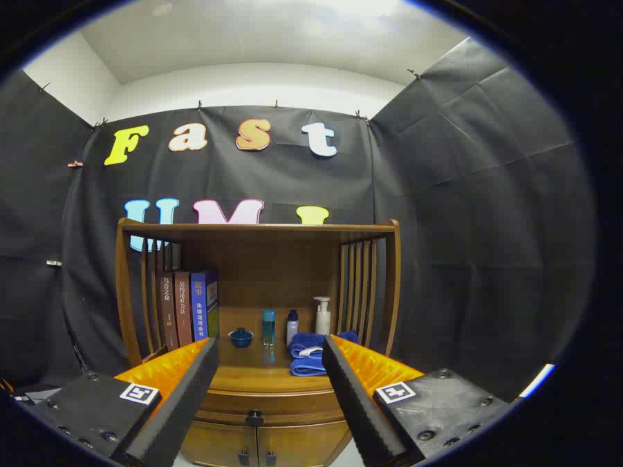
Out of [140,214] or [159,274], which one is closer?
[159,274]

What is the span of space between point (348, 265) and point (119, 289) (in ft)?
1.942

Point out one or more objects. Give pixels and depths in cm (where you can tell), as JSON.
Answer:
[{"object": "small white bottle", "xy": [292, 325], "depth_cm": 59.4}, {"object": "pump bottle", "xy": [322, 316], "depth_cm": 62.2}, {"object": "small blue lidded bowl", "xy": [240, 337], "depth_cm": 54.6}, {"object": "countertop", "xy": [256, 377], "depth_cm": 39.7}, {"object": "folded blue towel", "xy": [310, 363], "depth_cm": 41.7}, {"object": "small dark knob", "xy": [254, 418]}]

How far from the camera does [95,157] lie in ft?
2.792

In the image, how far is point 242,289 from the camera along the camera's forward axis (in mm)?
669

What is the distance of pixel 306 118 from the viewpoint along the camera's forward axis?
49.38 inches

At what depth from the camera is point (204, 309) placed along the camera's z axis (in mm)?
491

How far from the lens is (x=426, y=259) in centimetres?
93.0

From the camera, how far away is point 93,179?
827 millimetres

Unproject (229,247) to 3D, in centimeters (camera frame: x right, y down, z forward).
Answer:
(-25.8, 5.0, 68.0)

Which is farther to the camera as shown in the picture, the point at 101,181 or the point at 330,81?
the point at 330,81

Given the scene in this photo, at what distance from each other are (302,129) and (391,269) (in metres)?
1.137

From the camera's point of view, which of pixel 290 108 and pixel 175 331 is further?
pixel 290 108

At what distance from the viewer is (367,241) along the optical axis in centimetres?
55.8

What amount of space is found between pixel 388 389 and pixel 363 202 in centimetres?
120.3

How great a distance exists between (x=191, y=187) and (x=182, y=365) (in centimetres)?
110.7

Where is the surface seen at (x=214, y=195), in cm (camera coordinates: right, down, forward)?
(-46.8, -21.8, 102.1)

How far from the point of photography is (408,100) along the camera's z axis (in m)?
0.993
